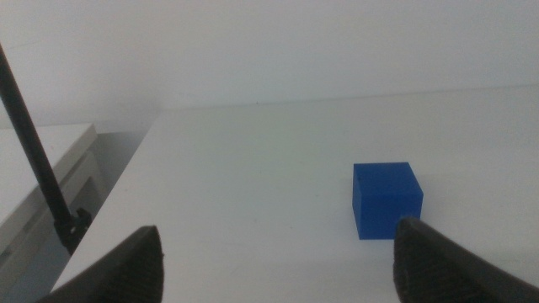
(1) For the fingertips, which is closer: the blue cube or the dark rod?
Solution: The blue cube.
